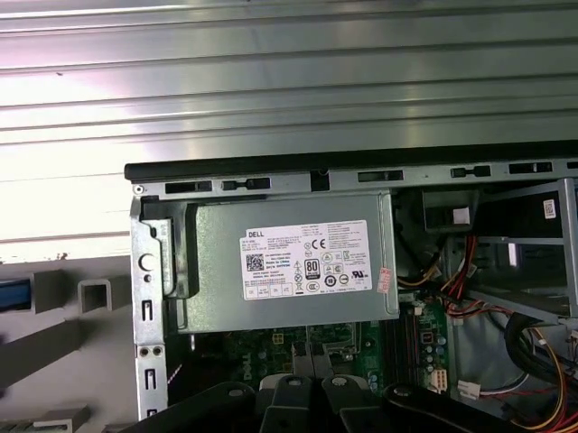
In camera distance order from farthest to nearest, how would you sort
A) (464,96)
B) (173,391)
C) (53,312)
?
(464,96)
(53,312)
(173,391)

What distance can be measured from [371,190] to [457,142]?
0.743ft

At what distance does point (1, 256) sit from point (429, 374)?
45.3 centimetres

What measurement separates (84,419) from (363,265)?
1.078 feet

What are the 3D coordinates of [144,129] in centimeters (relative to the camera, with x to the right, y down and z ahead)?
(-15.3, -9.7, 37.6)

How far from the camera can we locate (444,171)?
210 mm

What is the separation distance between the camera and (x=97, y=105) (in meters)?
0.376

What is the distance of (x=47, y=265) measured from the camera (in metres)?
0.365

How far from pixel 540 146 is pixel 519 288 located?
0.162 meters

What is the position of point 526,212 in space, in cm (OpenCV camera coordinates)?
(17.2, -0.6, 25.5)

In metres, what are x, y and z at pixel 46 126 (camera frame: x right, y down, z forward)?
(-0.256, -0.100, 0.373)

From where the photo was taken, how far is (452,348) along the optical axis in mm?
362

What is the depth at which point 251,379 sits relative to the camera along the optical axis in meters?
0.349

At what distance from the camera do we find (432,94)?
38.7 cm

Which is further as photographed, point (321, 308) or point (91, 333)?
point (91, 333)

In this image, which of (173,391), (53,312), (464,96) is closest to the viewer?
(173,391)

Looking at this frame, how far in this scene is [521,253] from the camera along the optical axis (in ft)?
1.200

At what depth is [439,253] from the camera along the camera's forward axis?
310 mm

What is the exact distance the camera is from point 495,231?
294 millimetres

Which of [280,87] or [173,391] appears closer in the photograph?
[173,391]

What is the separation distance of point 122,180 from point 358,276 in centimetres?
27.9

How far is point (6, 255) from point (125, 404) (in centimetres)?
19.7

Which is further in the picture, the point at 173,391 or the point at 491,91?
the point at 491,91
